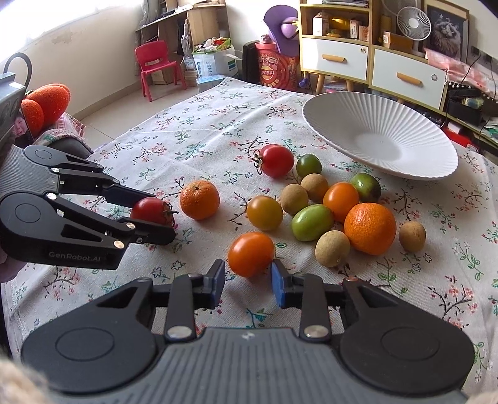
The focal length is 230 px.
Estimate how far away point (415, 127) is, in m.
0.252
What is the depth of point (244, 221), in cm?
20.7
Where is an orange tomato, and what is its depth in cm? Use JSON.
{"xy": [251, 253], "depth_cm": 14.9}
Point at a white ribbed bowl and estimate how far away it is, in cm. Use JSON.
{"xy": [389, 117], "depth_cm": 27.8}
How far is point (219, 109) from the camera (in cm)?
38.9
